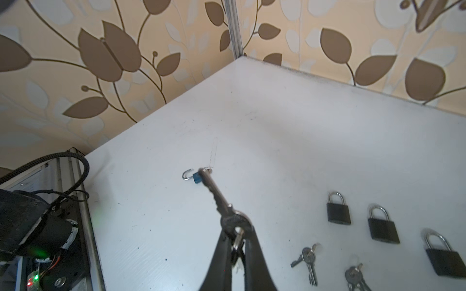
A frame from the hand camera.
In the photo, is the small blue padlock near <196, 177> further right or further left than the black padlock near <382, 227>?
Left
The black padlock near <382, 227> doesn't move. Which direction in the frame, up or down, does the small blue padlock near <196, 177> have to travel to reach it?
Down
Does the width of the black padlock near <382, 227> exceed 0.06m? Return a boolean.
False
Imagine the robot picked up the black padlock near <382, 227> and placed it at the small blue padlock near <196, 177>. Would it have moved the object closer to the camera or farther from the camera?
Farther
